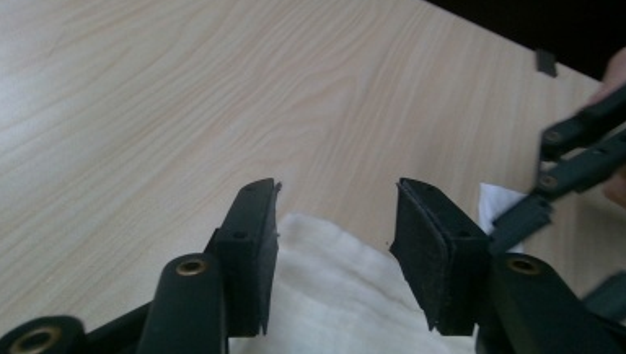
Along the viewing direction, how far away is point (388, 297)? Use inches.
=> 6.9 inches.
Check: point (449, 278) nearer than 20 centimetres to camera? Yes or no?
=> Yes.
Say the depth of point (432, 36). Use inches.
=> 13.7 inches.
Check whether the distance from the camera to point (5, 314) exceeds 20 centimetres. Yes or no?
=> No.
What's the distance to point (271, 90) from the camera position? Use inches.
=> 9.7 inches.
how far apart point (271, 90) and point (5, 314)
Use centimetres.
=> 18.5 centimetres.
